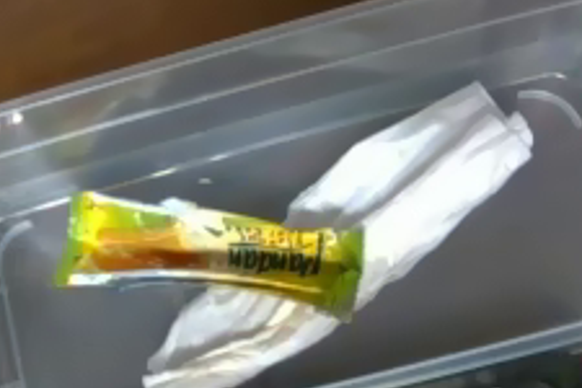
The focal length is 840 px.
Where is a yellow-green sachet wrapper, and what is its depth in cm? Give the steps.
Position in the image: (140, 244)
Endpoints: (69, 238), (360, 270)
Span in pixels = sqrt((360 - 69)**2 + (270 - 238)**2) = 293 px
Real span ~ 12.8 cm
Depth = focal length * real span / span in pixels = 840 * 12.8 / 293 = 36.7 cm
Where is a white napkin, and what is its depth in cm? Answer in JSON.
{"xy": [417, 177], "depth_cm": 36.3}
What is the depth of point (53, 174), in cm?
37.3
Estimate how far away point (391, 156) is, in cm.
36.5
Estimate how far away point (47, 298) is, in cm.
39.7
